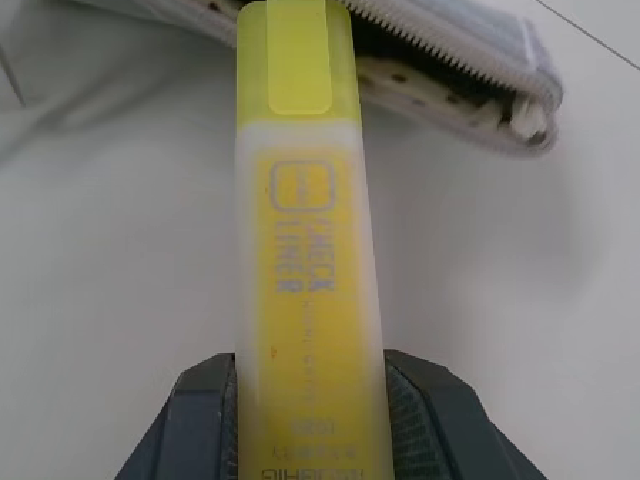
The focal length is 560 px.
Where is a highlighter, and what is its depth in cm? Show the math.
Position in the image: (308, 264)
Endpoints: (241, 276), (375, 274)
Span in the image = sqrt((375 - 241)^2 + (276 - 274)^2) = 134 px
Actual span ≈ 2.2 cm
Distance = focal length * actual span / span in the image = 560 * 2.2 / 134 = 9.2 cm
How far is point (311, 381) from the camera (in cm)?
8.6
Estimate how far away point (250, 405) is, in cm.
8.6
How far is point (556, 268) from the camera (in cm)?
18.1
